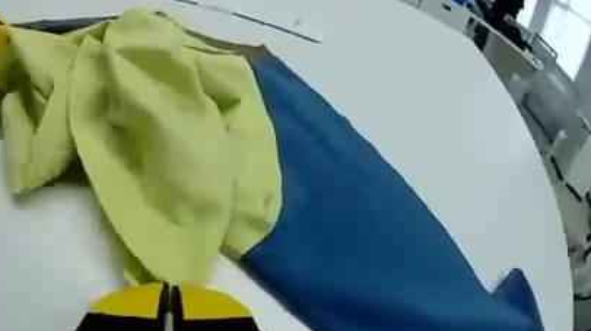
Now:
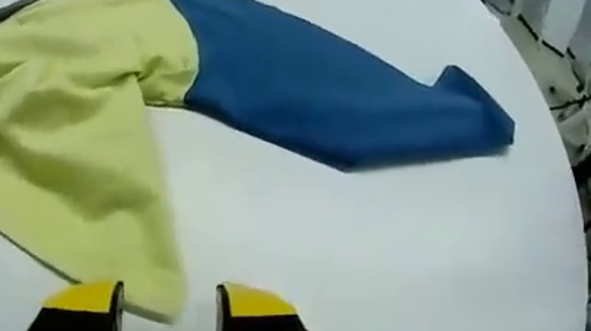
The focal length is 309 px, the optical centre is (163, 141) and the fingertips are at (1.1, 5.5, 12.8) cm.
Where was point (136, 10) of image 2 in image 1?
[225, 92]
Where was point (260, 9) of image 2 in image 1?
[355, 141]
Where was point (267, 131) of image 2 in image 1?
[322, 318]
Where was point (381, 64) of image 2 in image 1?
[454, 252]
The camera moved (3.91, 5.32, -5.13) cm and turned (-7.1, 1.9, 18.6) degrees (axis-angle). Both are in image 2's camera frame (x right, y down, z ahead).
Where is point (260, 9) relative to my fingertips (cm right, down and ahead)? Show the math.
Match in image 1: (355, 141)
Lens distortion: too large to triangulate
Depth by eye ≈ 26.0 cm
Right of the camera ≈ 9.1 cm
Down from the camera ≈ -12.3 cm
From the fingertips = (right, down, depth) - fingertips = (9.1, -12.3, 26.0) - (1.1, 5.5, 12.8) = (8.0, -17.8, 13.2) cm
Between the fingers? no
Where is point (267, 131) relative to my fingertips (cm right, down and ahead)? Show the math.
Match in image 1: (322, 318)
Lens distortion: too large to triangulate
Depth by eye ≈ 17.9 cm
Right of the camera ≈ 6.3 cm
Down from the camera ≈ -0.6 cm
From the fingertips = (right, down, depth) - fingertips = (6.3, -0.6, 17.9) - (1.1, 5.5, 12.8) = (5.2, -6.1, 5.1) cm
Between the fingers? no
